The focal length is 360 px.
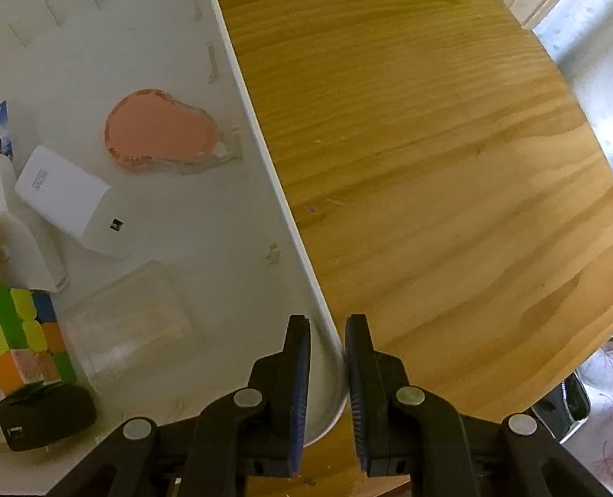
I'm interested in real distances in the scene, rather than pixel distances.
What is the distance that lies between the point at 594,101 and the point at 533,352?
0.705ft

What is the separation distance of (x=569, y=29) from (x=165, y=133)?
12.89 inches

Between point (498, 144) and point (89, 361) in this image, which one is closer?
point (89, 361)

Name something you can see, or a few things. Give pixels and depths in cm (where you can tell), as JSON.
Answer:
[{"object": "pink tape dispenser", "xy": [160, 134], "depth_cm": 18.4}, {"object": "white power bank", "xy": [65, 193], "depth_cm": 13.9}, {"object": "white bin", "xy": [255, 146]}, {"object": "black box", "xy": [45, 415], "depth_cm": 12.7}]

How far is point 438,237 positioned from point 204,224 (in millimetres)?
134

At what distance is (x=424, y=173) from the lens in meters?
0.210

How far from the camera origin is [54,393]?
145mm

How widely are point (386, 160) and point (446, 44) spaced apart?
0.116m

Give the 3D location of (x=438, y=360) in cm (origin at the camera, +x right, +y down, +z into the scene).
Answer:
(7.6, 6.6, 19.4)

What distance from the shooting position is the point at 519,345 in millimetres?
199

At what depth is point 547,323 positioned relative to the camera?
0.202 meters

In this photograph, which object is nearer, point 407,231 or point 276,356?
point 276,356

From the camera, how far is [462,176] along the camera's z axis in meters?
0.212

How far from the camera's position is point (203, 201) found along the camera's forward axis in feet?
0.639

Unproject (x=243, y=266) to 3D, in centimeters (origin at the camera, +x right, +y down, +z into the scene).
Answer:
(-3.4, 1.0, 19.2)

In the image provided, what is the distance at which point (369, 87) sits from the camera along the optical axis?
8.52 inches

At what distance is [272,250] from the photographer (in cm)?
19.1

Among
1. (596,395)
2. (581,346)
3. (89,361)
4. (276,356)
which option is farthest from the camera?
(596,395)
